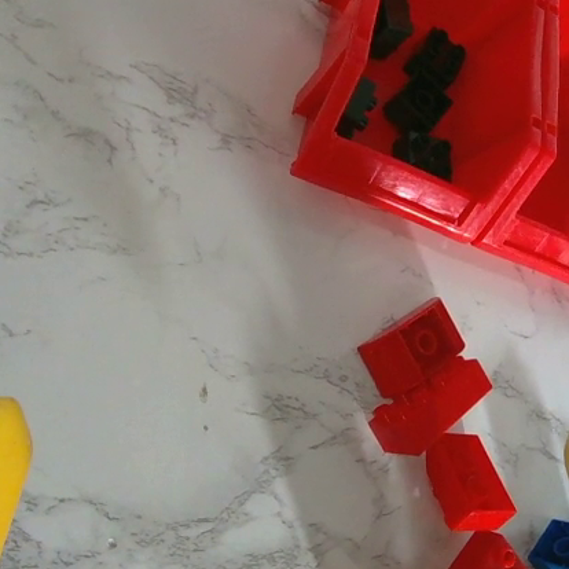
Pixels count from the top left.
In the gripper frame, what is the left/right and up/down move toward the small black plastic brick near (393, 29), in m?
right: 0.057m, up: 0.034m
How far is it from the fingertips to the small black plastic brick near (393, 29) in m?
about 0.301m
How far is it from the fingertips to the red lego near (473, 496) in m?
about 0.226m
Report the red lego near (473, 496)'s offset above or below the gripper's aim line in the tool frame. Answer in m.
down: 0.171m
